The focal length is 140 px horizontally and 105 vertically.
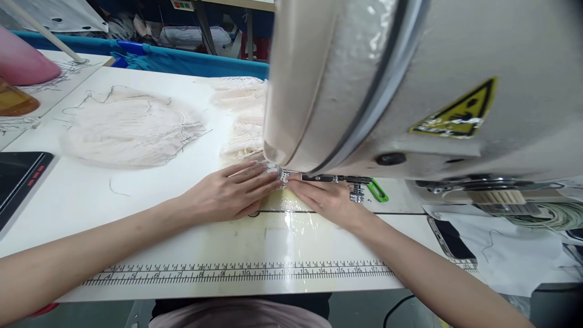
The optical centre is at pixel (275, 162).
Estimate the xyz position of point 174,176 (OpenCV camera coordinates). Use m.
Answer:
(-0.183, 0.033, 0.259)

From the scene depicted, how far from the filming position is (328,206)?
7.11 inches

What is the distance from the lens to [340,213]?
18.6cm

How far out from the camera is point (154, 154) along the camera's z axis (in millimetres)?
238

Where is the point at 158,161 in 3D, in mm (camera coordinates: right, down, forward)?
(-200, -3, 243)

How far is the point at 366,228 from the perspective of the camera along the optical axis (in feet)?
0.636

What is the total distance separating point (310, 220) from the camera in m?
0.233

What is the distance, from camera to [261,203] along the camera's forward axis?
225 mm

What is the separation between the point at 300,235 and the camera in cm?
21.7

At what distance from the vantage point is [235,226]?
212 millimetres

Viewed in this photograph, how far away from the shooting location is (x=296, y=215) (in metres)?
0.234
